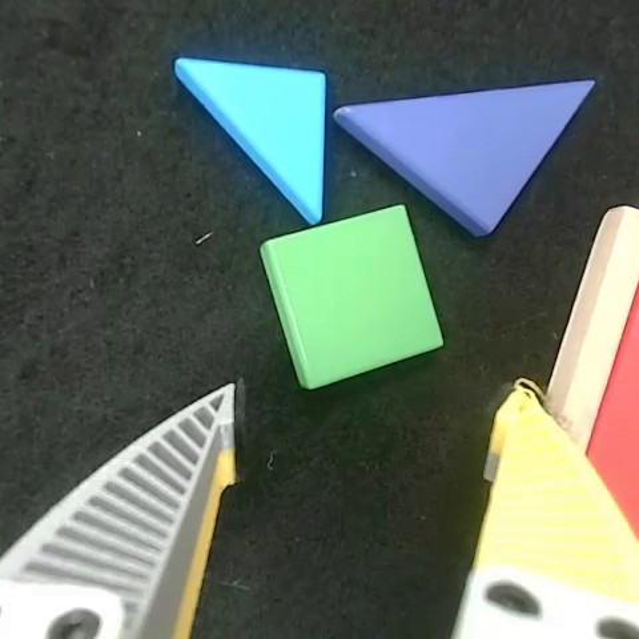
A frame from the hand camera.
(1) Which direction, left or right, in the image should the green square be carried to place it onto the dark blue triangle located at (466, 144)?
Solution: right
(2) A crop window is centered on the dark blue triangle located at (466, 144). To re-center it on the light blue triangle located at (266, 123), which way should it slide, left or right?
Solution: left
